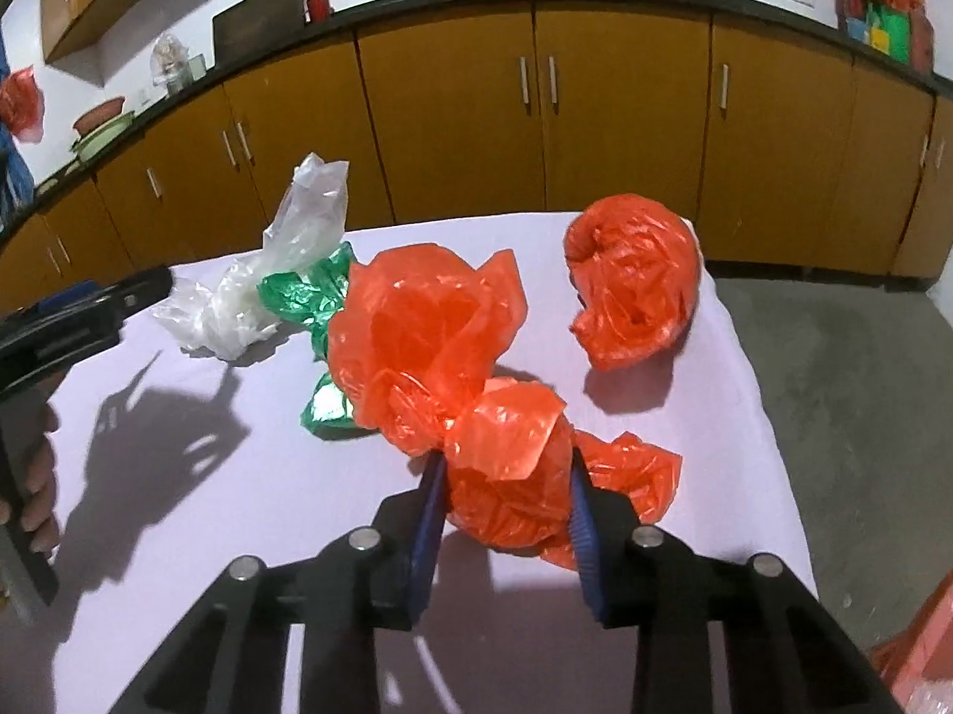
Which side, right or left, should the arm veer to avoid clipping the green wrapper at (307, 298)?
right
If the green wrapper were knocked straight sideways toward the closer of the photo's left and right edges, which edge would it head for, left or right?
left
